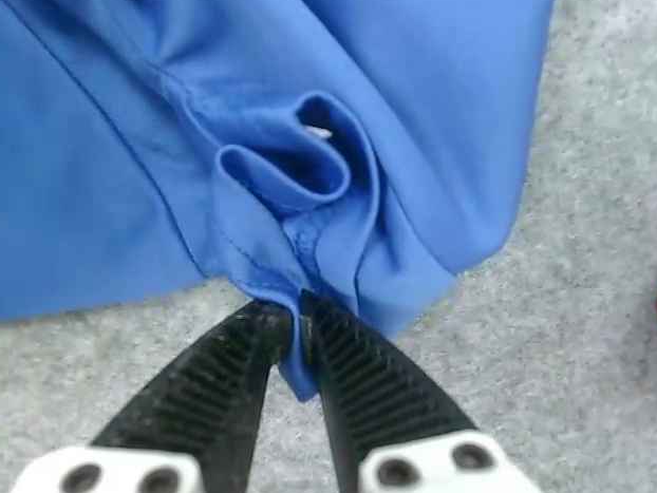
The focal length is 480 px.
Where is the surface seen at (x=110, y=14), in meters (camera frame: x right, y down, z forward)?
(-0.056, -0.059, 0.122)

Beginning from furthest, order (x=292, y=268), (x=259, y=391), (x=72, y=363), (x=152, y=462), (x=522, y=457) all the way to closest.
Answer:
(x=522, y=457), (x=72, y=363), (x=292, y=268), (x=259, y=391), (x=152, y=462)

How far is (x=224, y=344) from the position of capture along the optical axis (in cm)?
10.7

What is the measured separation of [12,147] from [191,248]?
0.055m

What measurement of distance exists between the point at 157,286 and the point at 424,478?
101 mm

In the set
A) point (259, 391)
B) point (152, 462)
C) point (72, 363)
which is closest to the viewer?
point (152, 462)

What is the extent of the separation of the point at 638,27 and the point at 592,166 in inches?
1.63

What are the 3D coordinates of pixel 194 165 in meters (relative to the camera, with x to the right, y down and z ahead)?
(-0.038, -0.023, 0.137)

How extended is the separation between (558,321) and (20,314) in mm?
174

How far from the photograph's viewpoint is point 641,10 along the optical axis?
13.9cm

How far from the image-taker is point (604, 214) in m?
0.156

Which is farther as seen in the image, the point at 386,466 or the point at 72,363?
the point at 72,363

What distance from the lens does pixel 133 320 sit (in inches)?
6.02

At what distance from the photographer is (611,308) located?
16.6 cm

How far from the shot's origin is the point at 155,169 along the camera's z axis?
138 mm

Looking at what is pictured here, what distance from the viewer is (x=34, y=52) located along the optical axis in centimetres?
12.6

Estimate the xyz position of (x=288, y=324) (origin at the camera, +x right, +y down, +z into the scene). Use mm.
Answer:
(-10, 20, 125)

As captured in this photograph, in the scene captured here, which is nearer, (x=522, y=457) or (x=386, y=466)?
(x=386, y=466)

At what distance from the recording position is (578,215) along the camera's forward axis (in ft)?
0.509

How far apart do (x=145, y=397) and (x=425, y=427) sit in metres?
0.052

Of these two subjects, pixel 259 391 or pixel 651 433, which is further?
pixel 651 433

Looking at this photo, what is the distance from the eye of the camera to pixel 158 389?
0.092 meters

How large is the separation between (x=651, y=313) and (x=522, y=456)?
0.069 metres
